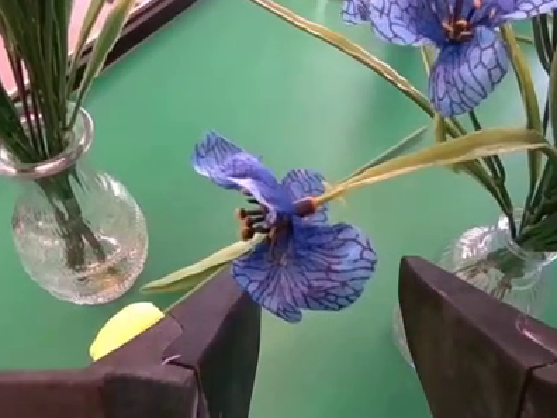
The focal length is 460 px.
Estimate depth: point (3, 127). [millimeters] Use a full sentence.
Along the camera's viewing axis, point (3, 127) is 190 mm out.
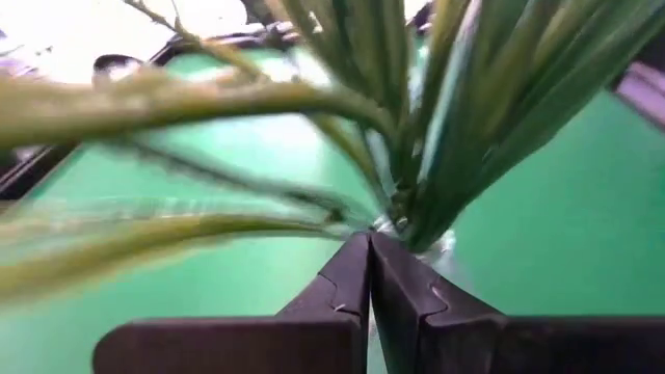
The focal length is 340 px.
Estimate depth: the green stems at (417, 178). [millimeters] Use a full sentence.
Along the camera's viewing axis, the green stems at (417, 178) is 124 mm out.
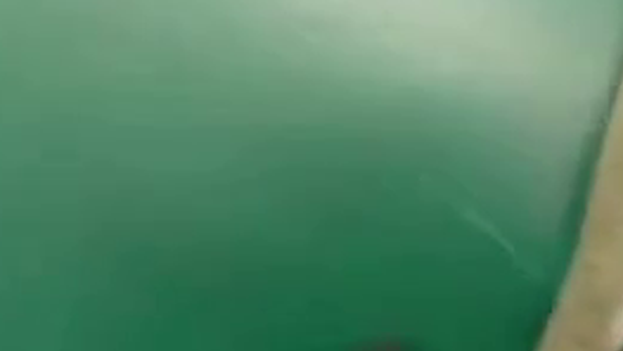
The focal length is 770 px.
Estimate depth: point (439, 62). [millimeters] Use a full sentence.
Along the camera's viewing axis, point (439, 62) is 100 mm out.
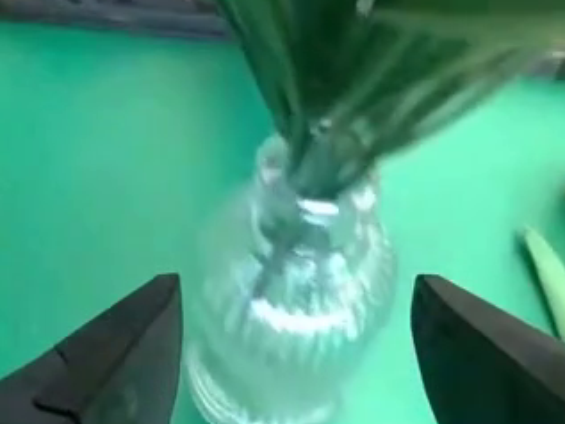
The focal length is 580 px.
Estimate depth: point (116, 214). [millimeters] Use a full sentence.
Along the camera's viewing axis, point (116, 214) is 276 mm out.
